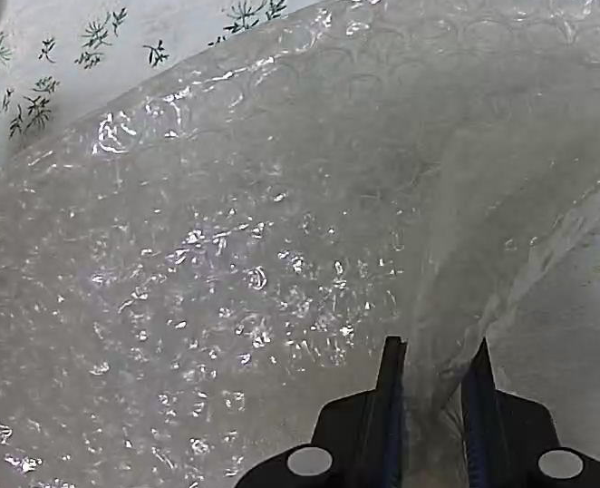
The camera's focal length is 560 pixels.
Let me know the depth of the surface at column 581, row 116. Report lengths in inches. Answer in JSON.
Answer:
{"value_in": 4.8}
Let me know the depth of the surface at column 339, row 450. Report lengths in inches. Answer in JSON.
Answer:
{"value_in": 3.1}
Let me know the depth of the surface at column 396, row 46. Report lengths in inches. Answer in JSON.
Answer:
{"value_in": 5.4}
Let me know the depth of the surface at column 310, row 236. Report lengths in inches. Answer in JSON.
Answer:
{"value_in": 5.6}
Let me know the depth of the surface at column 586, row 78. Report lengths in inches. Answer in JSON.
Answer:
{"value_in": 4.9}
